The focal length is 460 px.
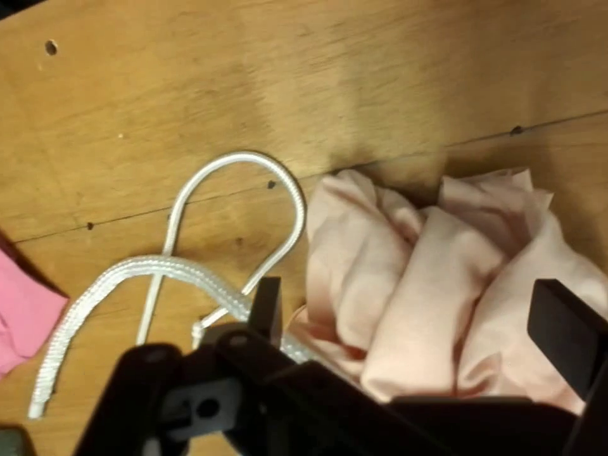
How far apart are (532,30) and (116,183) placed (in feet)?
0.90

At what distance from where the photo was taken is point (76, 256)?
364 millimetres

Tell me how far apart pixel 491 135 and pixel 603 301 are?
0.331ft

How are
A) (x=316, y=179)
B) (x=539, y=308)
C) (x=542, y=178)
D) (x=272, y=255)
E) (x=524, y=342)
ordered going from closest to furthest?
(x=539, y=308) → (x=524, y=342) → (x=542, y=178) → (x=316, y=179) → (x=272, y=255)

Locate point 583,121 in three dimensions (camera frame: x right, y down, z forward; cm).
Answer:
(14.5, -5.5, 23.6)

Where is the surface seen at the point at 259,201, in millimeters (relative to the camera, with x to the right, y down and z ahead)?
(-29, -18, 305)

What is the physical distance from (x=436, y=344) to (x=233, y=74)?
19.0cm

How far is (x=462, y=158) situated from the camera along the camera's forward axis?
260mm

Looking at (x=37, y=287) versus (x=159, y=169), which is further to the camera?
(x=37, y=287)

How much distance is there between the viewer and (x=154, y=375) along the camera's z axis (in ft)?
0.33

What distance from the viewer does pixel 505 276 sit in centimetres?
21.4

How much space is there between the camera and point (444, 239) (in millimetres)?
219

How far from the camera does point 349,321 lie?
23.5 centimetres

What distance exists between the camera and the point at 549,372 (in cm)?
22.6

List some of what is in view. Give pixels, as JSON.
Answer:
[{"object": "thin white cord", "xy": [245, 158]}]

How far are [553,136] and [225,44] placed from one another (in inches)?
7.48

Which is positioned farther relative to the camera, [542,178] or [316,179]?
[316,179]

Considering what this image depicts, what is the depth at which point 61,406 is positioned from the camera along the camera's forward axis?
0.43 meters
